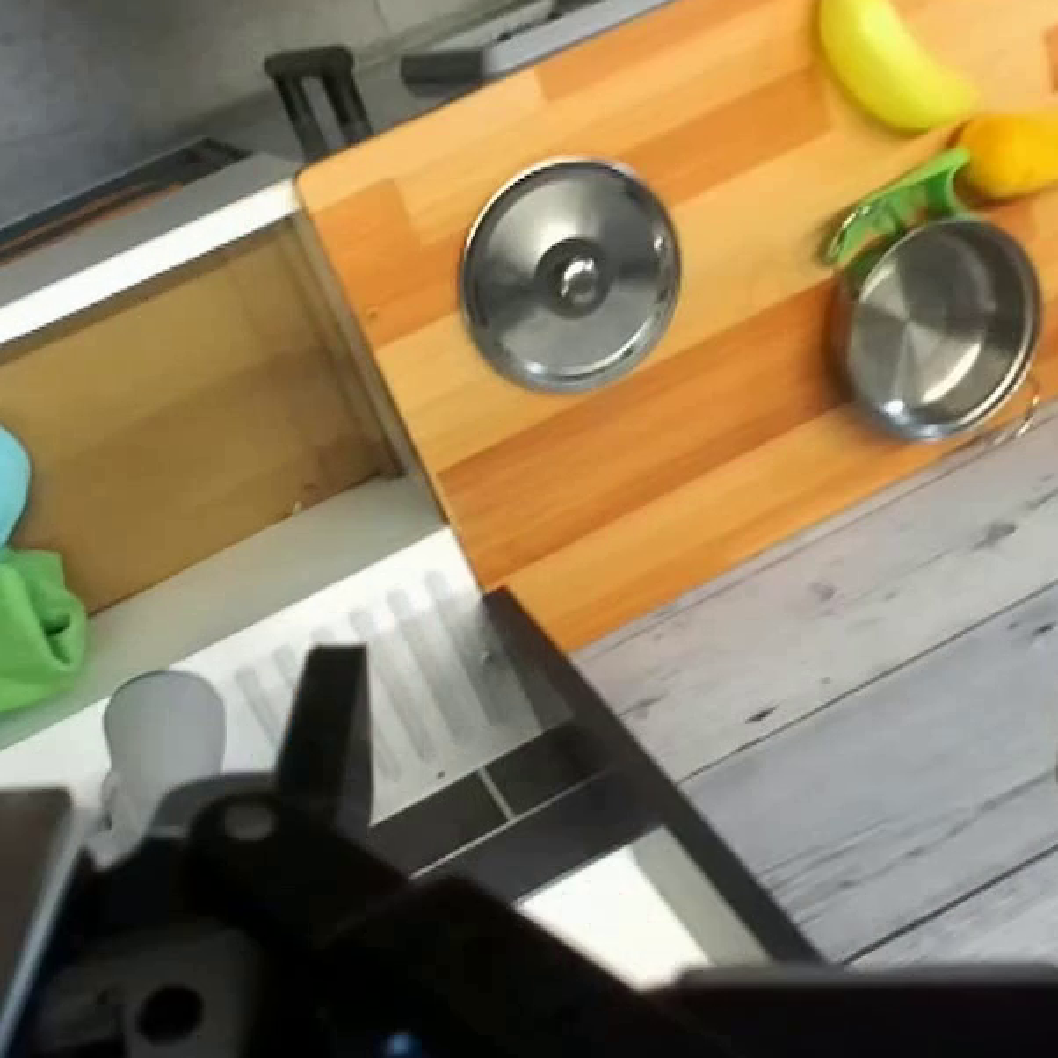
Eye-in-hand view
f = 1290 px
The banana is how far from the camera? Tell me briefly.
=> From the lens, the banana is about 0.521 m away.
What's the depth of the lid in this frame? Use a full sentence.
=> Along the camera's viewing axis, the lid is 0.527 m out.
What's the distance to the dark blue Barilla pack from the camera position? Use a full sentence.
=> No dark blue Barilla pack in view, so I can't say.
